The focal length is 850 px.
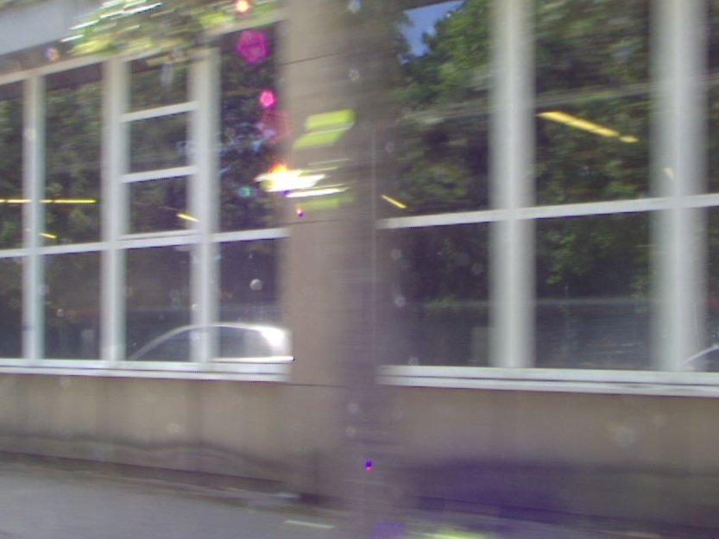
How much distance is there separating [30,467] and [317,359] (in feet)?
12.4

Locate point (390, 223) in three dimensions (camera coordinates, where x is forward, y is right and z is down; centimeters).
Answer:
(312, 11, -16)

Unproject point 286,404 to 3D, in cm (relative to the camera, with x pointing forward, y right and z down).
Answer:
(673, -59, 104)

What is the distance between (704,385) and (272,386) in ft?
11.2

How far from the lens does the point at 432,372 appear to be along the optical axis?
670 centimetres

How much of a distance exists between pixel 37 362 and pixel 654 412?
6.27m

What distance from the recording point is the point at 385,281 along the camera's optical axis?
3.06 meters

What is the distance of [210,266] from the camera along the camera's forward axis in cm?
782

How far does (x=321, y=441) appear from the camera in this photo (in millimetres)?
6531

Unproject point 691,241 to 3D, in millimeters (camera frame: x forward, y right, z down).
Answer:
(5864, 2248, -177)

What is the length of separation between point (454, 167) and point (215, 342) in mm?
18200

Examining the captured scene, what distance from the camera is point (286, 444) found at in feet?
22.0

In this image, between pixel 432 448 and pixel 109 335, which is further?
pixel 109 335

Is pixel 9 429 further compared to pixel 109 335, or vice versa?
pixel 9 429

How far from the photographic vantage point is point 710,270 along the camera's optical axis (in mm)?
5761

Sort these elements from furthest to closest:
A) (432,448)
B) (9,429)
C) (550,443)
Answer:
(9,429)
(432,448)
(550,443)

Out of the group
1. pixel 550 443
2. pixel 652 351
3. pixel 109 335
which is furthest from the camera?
pixel 109 335

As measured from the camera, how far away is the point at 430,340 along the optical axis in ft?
25.5

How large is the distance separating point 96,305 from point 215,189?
10.4ft

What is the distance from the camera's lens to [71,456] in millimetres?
8418

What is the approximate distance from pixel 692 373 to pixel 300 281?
293cm

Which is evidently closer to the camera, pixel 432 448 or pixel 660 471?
pixel 660 471

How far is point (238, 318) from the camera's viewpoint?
29.3ft
